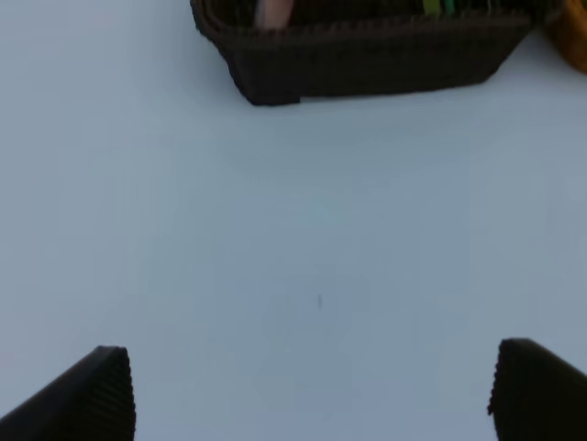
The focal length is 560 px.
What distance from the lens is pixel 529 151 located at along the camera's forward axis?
0.529 metres

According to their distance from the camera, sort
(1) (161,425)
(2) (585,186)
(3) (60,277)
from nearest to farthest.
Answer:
(1) (161,425) < (3) (60,277) < (2) (585,186)

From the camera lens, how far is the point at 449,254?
1.499 feet

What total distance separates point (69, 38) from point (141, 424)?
1.383 ft

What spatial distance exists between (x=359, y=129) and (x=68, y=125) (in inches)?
10.87

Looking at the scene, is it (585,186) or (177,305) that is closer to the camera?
(177,305)

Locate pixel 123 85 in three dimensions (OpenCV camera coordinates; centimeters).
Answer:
(-16.9, -13.1, 56.5)

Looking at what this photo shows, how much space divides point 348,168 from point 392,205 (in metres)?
0.054

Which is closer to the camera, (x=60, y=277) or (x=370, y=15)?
(x=60, y=277)

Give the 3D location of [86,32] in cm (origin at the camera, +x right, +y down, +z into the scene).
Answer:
(-22.2, -19.8, 60.9)

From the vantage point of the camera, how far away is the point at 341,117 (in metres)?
0.553

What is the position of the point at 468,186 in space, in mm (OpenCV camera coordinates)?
(157, -26, 499)

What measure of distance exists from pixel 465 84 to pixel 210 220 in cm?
29.3

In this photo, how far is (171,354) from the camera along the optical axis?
0.406 m

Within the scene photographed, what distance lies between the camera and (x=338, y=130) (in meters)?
0.536

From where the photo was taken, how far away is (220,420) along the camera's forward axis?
389 mm

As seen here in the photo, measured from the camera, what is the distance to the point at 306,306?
42.9 cm

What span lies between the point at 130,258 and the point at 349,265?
0.580 feet

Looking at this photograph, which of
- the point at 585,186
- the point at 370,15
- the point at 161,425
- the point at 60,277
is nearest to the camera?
the point at 161,425

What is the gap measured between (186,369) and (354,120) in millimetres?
286

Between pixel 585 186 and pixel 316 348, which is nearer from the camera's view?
pixel 316 348

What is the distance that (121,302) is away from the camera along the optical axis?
1.406 ft

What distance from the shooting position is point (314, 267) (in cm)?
44.9
